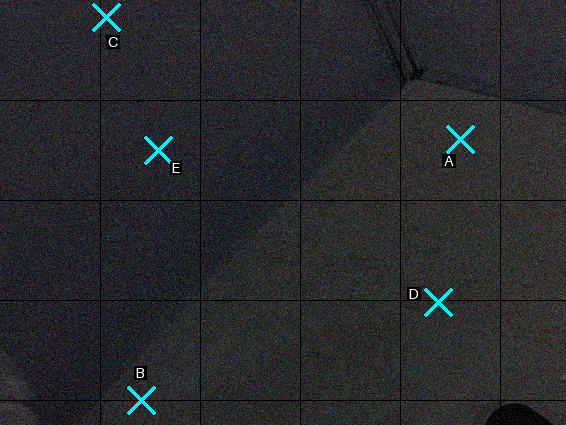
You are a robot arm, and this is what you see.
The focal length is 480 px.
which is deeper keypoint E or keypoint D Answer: I'd go with keypoint E.
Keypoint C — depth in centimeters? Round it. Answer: Its depth is about 43 centimeters.
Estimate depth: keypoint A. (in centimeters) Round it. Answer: It's roughly 48 centimeters from the lens.
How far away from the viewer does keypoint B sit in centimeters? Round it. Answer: Somewhere near 47 centimeters.
